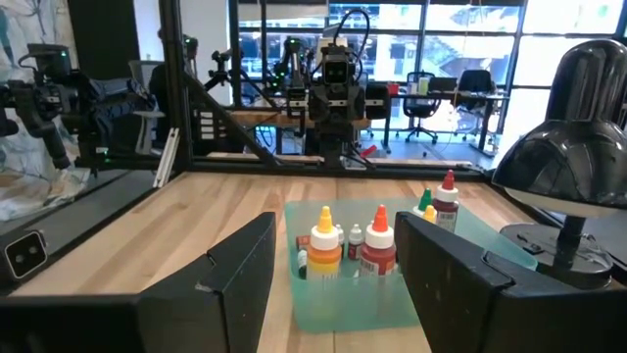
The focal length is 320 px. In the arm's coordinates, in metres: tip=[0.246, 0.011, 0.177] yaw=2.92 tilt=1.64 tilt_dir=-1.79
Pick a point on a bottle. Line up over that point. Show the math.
Bottle: pixel (445, 201)
Where the gripper would land: below the image
Gap right in the image: about 0.163 m
Gap up in the image: about 0.298 m
Image right, in the arm's axes = (cos(yaw), sin(yaw)) = (cos(2.92), sin(2.92)) = (-0.976, 0.220)
Image up, in the arm's axes = (-sin(yaw), cos(yaw)) = (-0.220, -0.976)
Move = gap right * image right + gap up * image up = 0.163 * (-0.976, 0.220) + 0.298 * (-0.220, -0.976) = (-0.225, -0.255) m
New position = tip + move = (0.246, 0.011) + (-0.225, -0.255) = (0.021, -0.244) m
Distance to move = sqrt((-0.225)^2 + (-0.255)^2) = 0.340 m
Lined up before the move (within 0.02 m)? 0.340 >= 0.02, so no
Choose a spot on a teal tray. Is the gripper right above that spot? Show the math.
Teal tray: pixel (349, 303)
Where the gripper would land: below the image
Gap right in the image: about 0.021 m
Gap up in the image: about 0.151 m
Image right, in the arm's axes = (cos(yaw), sin(yaw)) = (cos(2.92), sin(2.92)) = (-0.976, 0.220)
Image up, in the arm's axes = (-sin(yaw), cos(yaw)) = (-0.220, -0.976)
Move = gap right * image right + gap up * image up = 0.021 * (-0.976, 0.220) + 0.151 * (-0.220, -0.976) = (-0.054, -0.143) m
New position = tip + move = (0.246, 0.011) + (-0.054, -0.143) = (0.192, -0.132) m
Distance to move = sqrt((-0.054)^2 + (-0.143)^2) = 0.153 m
Lined up (within 0.02 m)? 0.153 >= 0.02, so no
